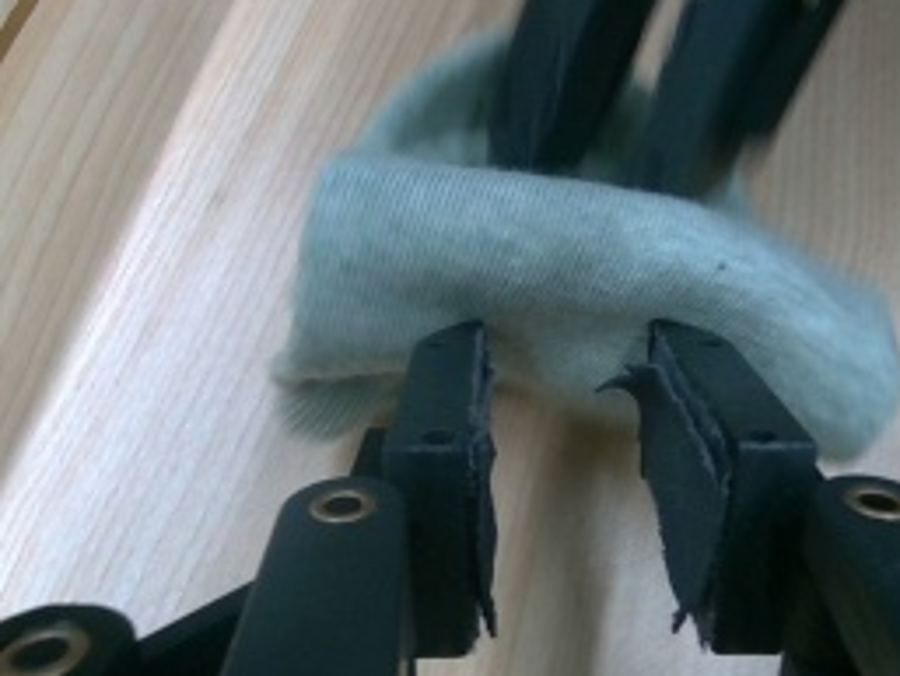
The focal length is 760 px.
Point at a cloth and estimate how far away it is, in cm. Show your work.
Location: (450, 239)
Edges: (304, 232), (805, 252)
Size in the image = √((805 - 304)² + (252 - 232)²) = 501 px
Physical size ≈ 5.8 cm
Distance = focal length × physical size / size in the image = 760 × 5.8 / 501 = 8.8 cm
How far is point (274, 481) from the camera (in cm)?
13.2
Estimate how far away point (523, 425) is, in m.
0.14
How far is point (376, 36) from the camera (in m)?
0.17
